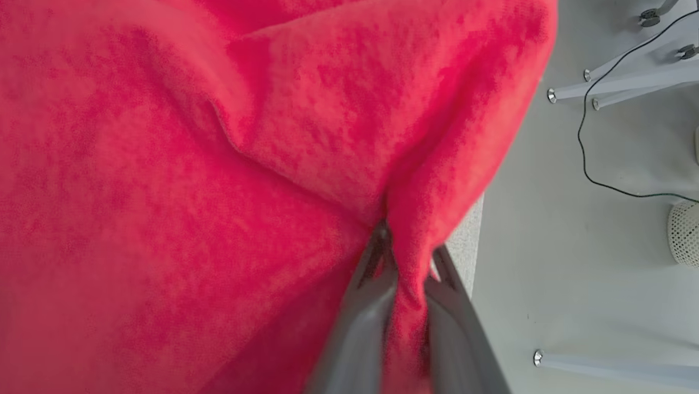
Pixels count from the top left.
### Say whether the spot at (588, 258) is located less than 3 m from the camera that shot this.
Yep.

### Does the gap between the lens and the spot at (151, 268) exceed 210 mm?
Nope.

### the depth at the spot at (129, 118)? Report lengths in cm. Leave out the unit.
9.6

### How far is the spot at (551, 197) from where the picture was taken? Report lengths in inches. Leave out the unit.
37.4

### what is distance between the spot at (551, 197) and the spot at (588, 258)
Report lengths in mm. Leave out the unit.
252

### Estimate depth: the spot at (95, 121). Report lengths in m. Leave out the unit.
0.096

